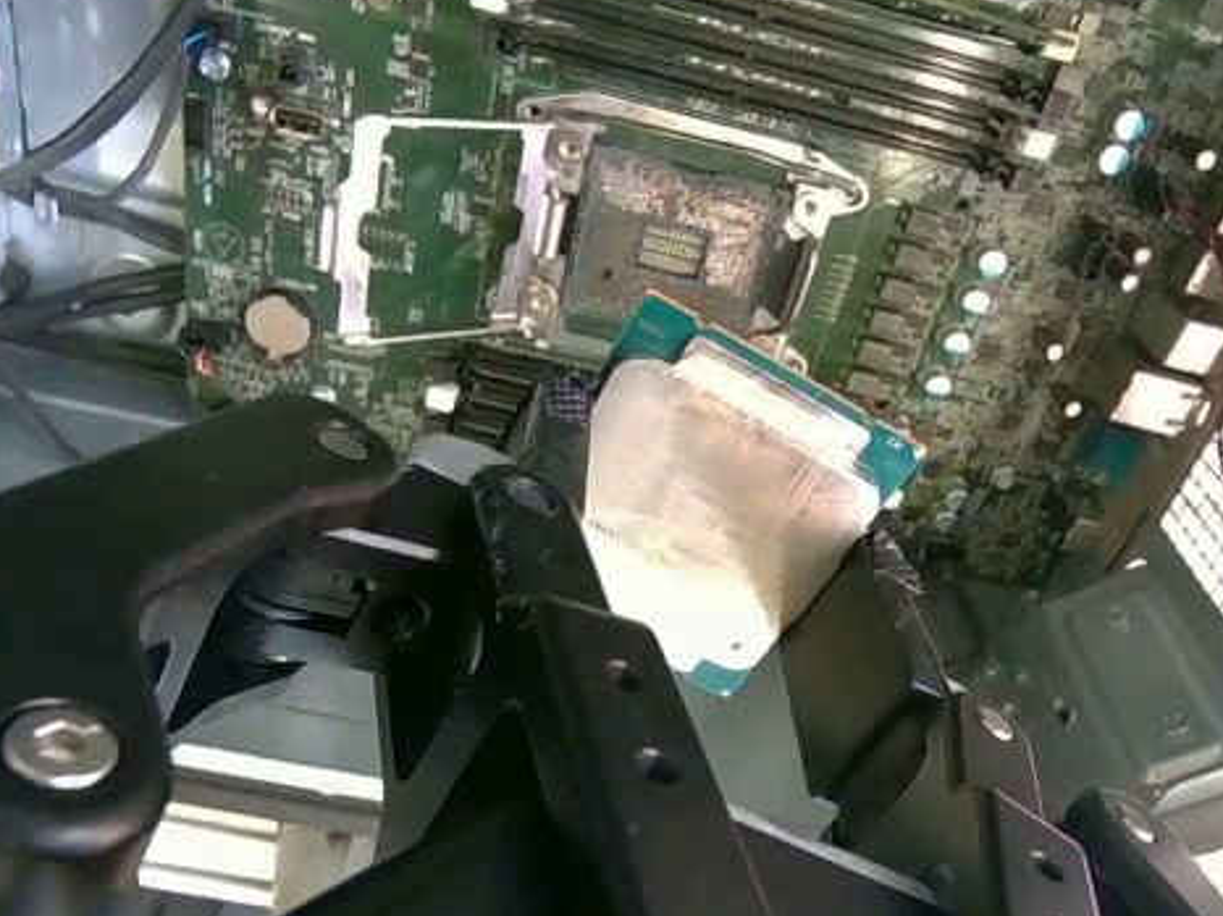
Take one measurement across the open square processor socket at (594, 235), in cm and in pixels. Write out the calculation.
True size ≈ 7.6 cm
Edges: (588, 355), (603, 95)
Size in the image = sqrt((603 - 588)^2 + (355 - 95)^2) = 260 px
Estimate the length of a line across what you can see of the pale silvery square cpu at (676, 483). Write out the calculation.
True size ≈ 4.1 cm
Edges: (588, 430), (828, 575)
Size in the image = sqrt((828 - 588)^2 + (575 - 430)^2) = 280 px
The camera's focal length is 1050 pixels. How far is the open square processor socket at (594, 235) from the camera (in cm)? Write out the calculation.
Distance from the camera = focal length * true size / size in the image = 1050 * 7.6 / 260 = 30.7 cm
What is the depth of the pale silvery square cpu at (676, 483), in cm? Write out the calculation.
Distance from the camera = focal length * true size / size in the image = 1050 * 4.1 / 280 = 15.4 cm
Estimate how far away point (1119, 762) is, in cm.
27.4
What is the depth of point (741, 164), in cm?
29.4
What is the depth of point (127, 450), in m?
0.09
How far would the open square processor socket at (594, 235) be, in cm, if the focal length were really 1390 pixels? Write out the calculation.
Distance from the camera = focal length * true size / size in the image = 1390 * 7.6 / 260 = 40.6 cm
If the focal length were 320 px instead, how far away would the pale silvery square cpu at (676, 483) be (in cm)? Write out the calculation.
Distance from the camera = focal length * true size / size in the image = 320 * 4.1 / 280 = 4.7 cm
